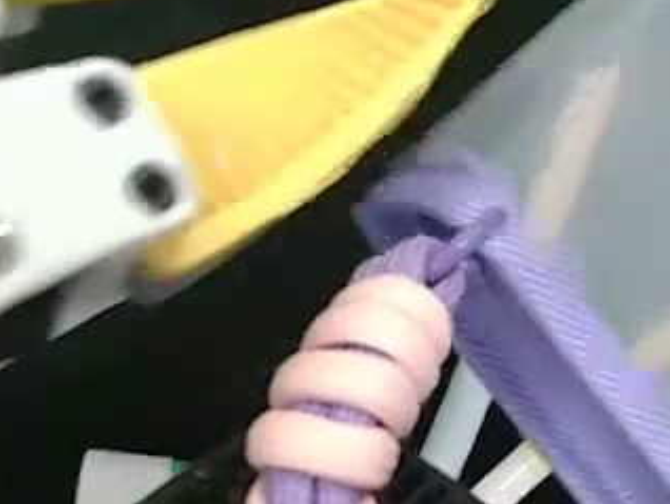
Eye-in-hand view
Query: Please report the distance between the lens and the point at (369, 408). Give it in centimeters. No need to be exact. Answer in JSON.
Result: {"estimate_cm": 11}
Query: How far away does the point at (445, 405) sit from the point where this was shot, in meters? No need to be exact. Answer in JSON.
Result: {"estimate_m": 0.24}
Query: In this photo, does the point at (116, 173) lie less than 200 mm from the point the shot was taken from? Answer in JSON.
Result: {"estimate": true}
